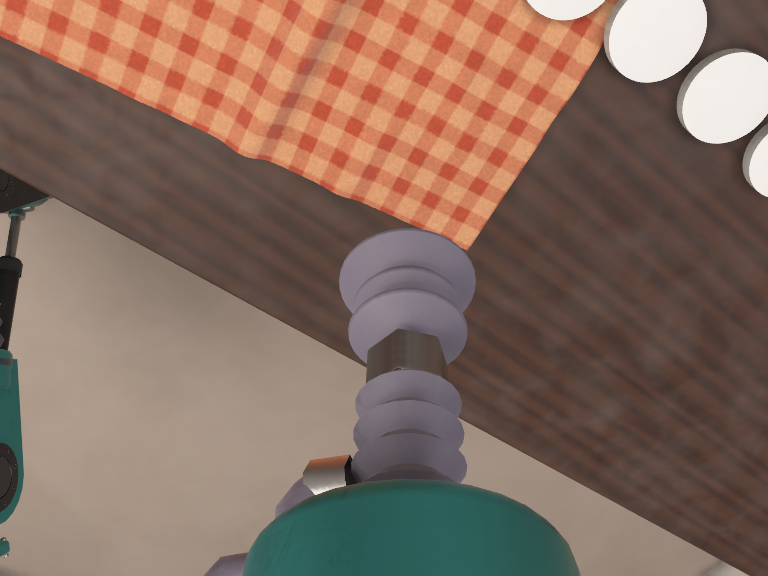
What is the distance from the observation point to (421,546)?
0.212 ft

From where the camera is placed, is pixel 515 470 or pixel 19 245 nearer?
pixel 19 245

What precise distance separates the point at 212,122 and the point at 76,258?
1.040m

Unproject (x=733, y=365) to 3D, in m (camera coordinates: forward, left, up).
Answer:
(0.657, -0.338, -0.075)

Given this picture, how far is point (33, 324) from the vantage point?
1.499 m

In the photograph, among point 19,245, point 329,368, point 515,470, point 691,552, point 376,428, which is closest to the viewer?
point 376,428

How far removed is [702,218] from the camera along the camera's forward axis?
0.568 m

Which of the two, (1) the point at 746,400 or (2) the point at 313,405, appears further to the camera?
(2) the point at 313,405

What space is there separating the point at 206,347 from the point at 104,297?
244 mm

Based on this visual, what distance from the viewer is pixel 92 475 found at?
1.763m

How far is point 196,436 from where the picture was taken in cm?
170.0

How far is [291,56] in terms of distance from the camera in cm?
47.1

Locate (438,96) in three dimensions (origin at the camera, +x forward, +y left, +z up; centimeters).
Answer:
(50.4, -4.0, 14.2)

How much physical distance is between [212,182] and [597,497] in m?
1.659

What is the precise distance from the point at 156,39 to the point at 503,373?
16.32 inches

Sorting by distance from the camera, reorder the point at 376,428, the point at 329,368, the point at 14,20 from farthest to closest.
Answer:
1. the point at 329,368
2. the point at 14,20
3. the point at 376,428

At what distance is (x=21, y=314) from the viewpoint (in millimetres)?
1484

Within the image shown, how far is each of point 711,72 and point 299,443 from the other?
1425 mm

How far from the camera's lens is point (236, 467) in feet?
5.788

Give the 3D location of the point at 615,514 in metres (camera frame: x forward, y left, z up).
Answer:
(1.917, -0.652, -0.638)

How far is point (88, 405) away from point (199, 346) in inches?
13.24

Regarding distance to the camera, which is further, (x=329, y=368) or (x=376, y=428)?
(x=329, y=368)

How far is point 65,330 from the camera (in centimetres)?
151.1
